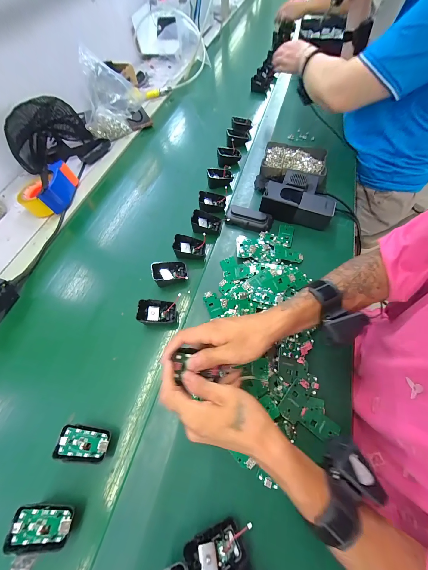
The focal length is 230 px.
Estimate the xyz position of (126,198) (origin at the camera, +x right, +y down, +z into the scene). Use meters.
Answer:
(-0.238, -0.236, 0.622)

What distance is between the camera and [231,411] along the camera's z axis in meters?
0.238

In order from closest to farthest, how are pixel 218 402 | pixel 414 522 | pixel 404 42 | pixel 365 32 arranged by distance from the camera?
1. pixel 218 402
2. pixel 414 522
3. pixel 404 42
4. pixel 365 32

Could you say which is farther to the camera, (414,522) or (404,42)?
(404,42)

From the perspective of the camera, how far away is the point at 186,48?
41.23 inches

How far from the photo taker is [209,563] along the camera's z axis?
0.261 metres

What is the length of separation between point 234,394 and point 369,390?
22.6 cm

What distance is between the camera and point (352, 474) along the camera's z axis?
0.231 meters

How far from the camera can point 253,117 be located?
976mm

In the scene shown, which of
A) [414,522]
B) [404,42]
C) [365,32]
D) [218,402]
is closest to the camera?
[218,402]

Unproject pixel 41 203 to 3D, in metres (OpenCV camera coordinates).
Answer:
(-0.432, -0.206, 0.572)

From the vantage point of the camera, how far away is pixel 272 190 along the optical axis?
509 millimetres

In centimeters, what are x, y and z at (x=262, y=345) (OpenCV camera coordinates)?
(5.9, 7.4, 27.6)

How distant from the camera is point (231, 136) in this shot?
677mm

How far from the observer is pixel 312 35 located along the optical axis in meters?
1.036

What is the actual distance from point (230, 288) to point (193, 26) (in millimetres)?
1159

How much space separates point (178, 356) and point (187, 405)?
0.058 meters

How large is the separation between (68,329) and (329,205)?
0.709 metres

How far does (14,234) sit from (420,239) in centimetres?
82.8

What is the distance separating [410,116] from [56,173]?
0.905 meters

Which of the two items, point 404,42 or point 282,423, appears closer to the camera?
point 282,423

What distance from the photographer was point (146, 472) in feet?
1.086
